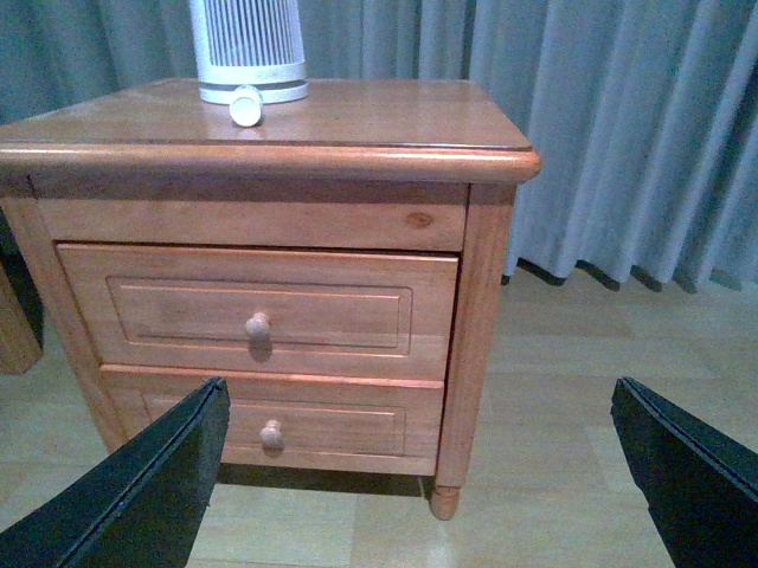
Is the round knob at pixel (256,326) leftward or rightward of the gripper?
Left, no doubt.
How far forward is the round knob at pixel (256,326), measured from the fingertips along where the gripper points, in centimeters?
Still 31.6 centimeters.
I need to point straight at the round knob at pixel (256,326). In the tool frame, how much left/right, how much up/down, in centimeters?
You'd move 13.3 centimeters to the left and 19.9 centimeters down.
